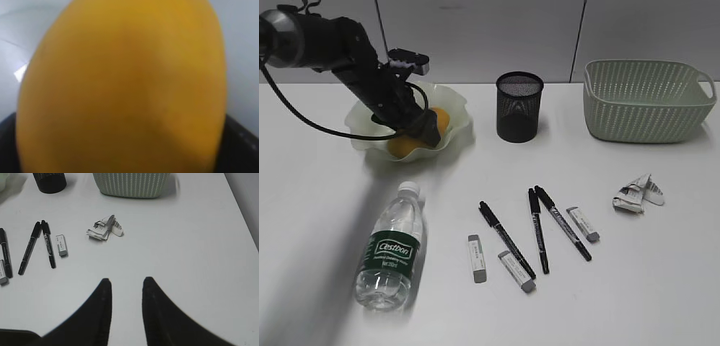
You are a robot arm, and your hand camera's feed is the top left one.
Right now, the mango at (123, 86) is 1.7 in from the gripper tips.
